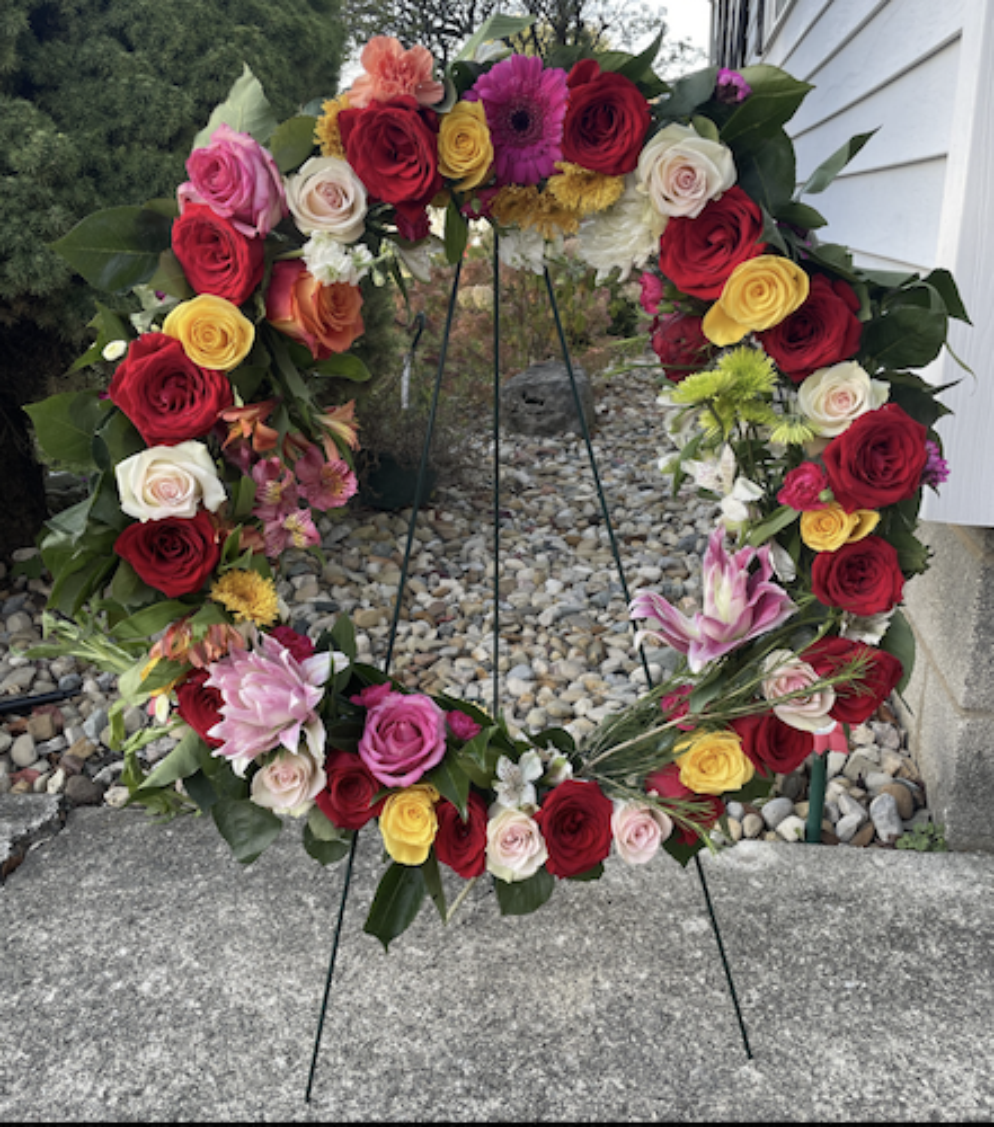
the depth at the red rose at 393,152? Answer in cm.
100.4 centimeters.
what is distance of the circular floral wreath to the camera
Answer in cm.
107.3 centimeters.
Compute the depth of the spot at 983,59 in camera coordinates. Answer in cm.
120.3 centimeters.
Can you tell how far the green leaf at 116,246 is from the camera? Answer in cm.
101.3 centimeters.
